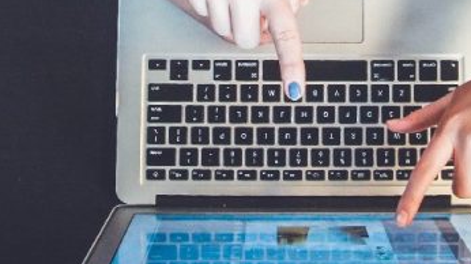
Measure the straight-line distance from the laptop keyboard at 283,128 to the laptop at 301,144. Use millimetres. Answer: 20 mm
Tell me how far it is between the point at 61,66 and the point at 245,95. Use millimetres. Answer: 157 mm
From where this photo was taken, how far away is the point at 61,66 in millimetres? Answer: 795 mm
